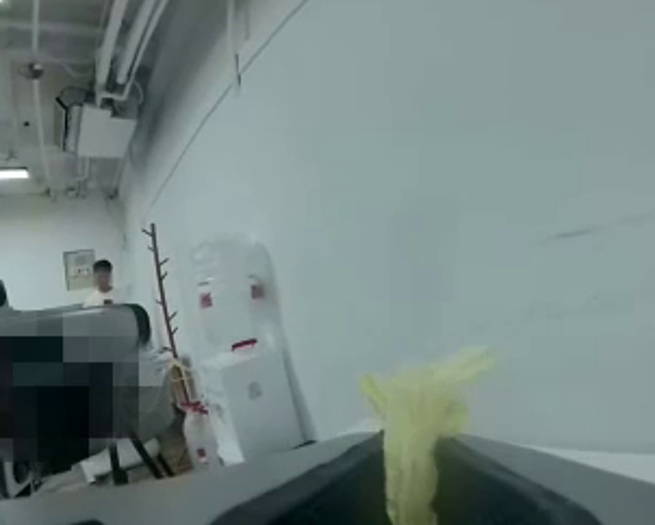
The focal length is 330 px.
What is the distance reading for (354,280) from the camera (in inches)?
40.08

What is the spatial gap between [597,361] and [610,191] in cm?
33.6

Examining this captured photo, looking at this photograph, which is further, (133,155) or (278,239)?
(133,155)

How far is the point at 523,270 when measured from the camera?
597mm

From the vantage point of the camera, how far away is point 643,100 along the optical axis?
1.238 feet

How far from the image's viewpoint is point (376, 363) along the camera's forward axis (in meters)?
0.973

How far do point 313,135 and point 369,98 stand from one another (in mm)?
280

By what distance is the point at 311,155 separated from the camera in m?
1.148

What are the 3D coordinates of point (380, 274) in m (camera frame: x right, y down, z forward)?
(0.149, 0.034, 0.929)

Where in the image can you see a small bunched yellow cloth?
(419,400)

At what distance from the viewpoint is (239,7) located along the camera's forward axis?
65.23 inches

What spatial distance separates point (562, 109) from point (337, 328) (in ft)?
2.988

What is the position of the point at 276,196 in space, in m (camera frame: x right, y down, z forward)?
(-0.209, -0.265, 1.349)

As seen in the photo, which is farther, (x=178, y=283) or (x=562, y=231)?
(x=178, y=283)

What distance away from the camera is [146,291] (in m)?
3.673

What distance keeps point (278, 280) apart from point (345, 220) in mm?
487

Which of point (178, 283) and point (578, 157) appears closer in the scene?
point (578, 157)

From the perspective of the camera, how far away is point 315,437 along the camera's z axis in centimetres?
130.6
